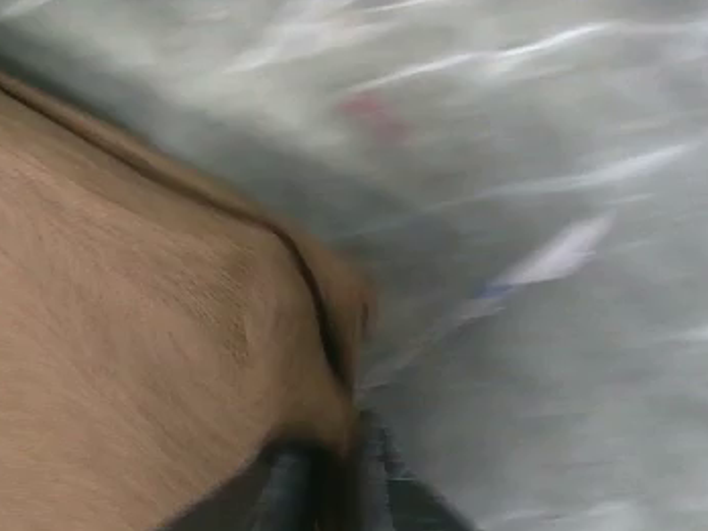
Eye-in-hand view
Seen from the wrist camera, the brown cloth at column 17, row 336 is offset from the fingertips by 9 centimetres left.
The along-axis distance from the fingertips to the brown cloth works out to 5 centimetres.
